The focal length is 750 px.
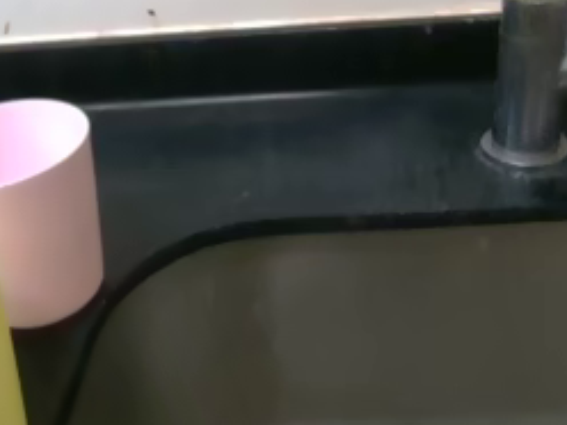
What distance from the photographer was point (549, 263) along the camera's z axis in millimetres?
403

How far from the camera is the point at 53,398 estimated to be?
0.309 meters

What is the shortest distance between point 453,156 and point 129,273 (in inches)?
7.59

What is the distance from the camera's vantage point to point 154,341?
0.387m

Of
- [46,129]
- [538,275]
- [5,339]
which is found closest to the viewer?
[5,339]

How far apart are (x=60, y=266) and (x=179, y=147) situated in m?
0.148

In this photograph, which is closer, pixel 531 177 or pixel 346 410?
pixel 531 177

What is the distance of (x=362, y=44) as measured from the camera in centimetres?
47.7

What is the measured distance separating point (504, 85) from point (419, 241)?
9.6cm

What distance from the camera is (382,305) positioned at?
0.417 m

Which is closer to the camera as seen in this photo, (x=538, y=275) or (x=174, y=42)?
(x=538, y=275)

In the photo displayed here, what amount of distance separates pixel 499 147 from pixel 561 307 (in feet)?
0.309

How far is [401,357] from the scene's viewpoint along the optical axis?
1.436 ft

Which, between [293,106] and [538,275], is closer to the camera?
[538,275]

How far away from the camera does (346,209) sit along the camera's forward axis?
39.6 cm

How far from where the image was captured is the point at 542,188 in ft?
1.310

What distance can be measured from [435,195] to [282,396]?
0.152 m

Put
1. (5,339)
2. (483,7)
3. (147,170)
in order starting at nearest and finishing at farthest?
1. (5,339)
2. (147,170)
3. (483,7)

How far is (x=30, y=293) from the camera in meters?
0.326

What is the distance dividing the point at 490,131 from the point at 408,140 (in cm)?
4.8

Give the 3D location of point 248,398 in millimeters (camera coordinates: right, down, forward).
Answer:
(-20, 107, 447)

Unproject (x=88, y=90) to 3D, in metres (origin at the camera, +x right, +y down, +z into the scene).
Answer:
(-0.130, -0.082, 0.495)

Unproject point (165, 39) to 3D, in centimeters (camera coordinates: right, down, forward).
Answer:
(-7.6, -11.2, 47.7)
